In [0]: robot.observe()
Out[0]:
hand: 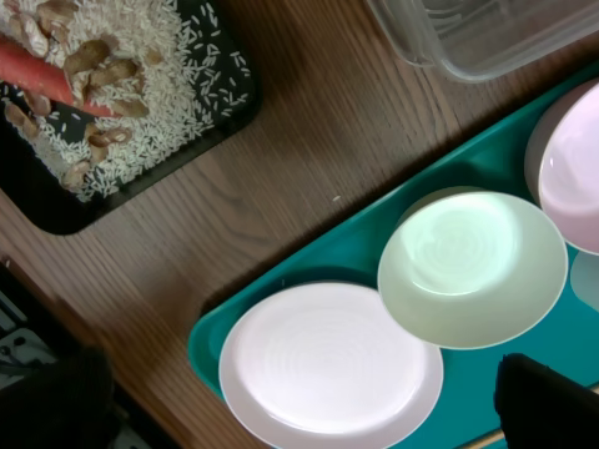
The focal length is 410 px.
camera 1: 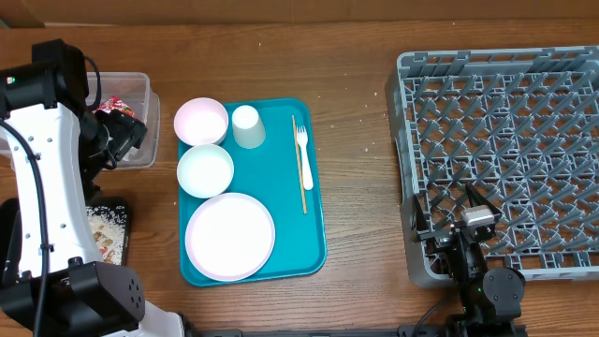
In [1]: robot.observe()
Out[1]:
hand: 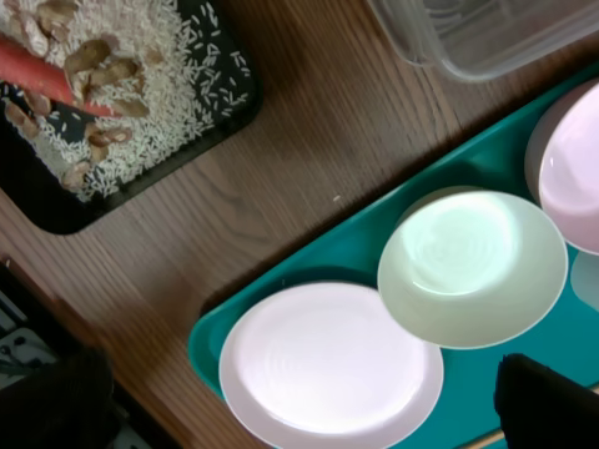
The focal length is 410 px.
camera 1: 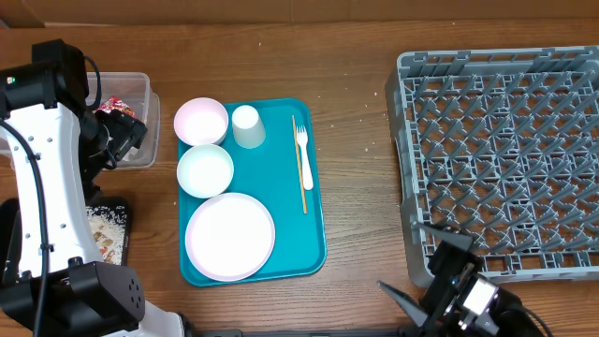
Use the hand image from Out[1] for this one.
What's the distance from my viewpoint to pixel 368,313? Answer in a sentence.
The camera is separated from pixel 368,313 by 332 millimetres.
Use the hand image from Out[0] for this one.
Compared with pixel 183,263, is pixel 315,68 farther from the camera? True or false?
false
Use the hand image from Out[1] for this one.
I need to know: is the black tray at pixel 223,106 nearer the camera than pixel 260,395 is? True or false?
true
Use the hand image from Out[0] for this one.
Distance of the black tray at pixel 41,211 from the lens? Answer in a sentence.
The depth of the black tray at pixel 41,211 is 295 millimetres.
